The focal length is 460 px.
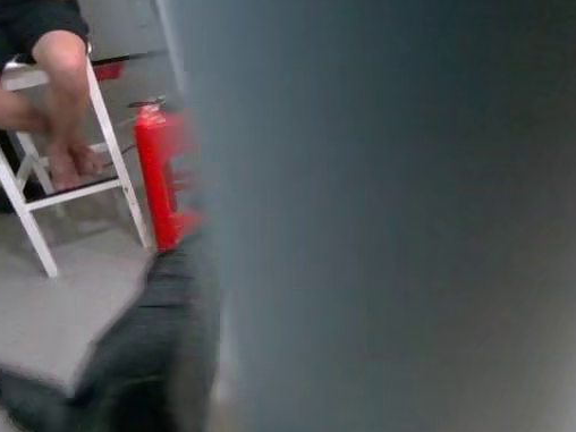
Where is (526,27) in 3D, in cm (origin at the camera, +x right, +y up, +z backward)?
(2.2, 1.7, -4.1)

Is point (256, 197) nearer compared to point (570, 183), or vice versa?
point (570, 183)

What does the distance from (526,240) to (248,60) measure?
0.045m

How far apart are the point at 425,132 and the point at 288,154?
3.0cm

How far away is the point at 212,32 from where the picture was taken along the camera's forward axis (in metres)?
0.067

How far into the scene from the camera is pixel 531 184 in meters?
0.048

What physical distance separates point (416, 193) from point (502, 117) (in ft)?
0.037

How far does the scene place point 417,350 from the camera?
2.41 inches

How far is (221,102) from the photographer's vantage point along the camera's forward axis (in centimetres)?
7.4

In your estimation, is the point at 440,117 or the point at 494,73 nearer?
the point at 494,73

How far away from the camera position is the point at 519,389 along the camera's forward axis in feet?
0.206

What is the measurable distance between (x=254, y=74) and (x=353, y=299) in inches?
1.43

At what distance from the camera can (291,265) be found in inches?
2.38

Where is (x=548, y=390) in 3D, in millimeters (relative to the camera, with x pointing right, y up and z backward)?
(35, -23, -63)

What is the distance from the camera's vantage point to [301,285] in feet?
0.199

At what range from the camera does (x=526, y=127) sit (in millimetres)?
45

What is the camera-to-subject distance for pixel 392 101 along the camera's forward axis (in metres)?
0.065

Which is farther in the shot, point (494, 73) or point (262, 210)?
point (262, 210)

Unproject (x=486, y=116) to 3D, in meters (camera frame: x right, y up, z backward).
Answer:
(0.020, 0.010, -0.045)
